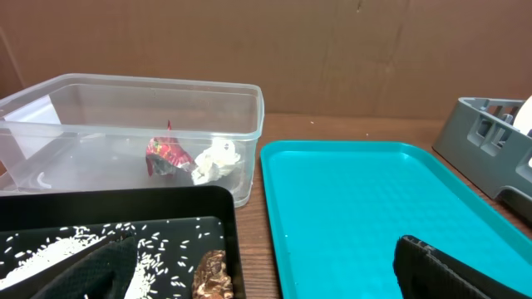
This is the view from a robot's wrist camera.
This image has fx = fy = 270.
the teal tray at [359, 193] distance from fingertips: 13 in
end effector to the black tray at [41, 212] axial: 6 in
Up/down (gripper camera) from the tool axis to the brown food scrap: Down
